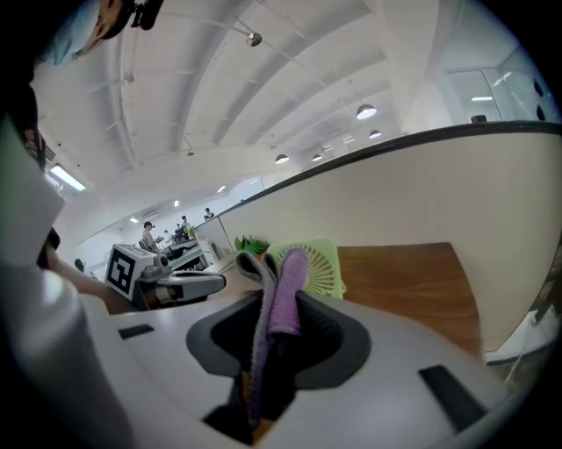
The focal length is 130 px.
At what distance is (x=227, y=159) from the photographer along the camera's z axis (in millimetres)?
4307

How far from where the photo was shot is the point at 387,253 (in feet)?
0.962

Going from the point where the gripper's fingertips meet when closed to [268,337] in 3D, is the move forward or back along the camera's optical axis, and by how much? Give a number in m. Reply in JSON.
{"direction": "back", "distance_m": 0.029}

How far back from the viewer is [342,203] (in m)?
0.373

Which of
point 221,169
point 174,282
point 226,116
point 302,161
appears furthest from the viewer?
point 302,161

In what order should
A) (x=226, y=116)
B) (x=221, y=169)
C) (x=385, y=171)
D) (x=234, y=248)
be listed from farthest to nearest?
1. (x=221, y=169)
2. (x=226, y=116)
3. (x=234, y=248)
4. (x=385, y=171)

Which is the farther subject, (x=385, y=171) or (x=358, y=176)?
(x=358, y=176)

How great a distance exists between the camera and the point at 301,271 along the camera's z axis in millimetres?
116

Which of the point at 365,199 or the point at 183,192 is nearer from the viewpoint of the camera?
the point at 365,199

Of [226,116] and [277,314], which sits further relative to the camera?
[226,116]

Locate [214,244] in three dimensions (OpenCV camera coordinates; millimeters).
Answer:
(-795, 223, 1434)

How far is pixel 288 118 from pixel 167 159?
4183 mm

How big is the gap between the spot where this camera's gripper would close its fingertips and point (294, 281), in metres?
0.018

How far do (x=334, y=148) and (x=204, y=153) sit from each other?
5.294 metres

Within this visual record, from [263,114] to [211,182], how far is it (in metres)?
2.811

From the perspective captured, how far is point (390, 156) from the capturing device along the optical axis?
0.243 meters

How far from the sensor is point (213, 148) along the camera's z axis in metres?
3.975

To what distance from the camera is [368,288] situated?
232mm

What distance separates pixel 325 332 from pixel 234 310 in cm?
5.7

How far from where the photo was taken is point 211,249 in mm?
1039

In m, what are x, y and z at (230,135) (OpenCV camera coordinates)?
(-1.783, -3.063, 3.826)

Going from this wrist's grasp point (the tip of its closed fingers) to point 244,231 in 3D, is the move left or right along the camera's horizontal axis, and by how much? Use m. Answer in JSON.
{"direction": "left", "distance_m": 0.239}

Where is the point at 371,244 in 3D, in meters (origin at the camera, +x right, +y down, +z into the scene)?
(0.269, 0.058, 0.354)

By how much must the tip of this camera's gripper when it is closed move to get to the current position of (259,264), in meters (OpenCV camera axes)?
(-0.013, -0.020, 0.001)

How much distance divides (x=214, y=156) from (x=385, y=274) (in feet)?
17.199

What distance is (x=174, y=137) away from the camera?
2671 millimetres

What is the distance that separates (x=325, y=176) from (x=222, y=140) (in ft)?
16.542
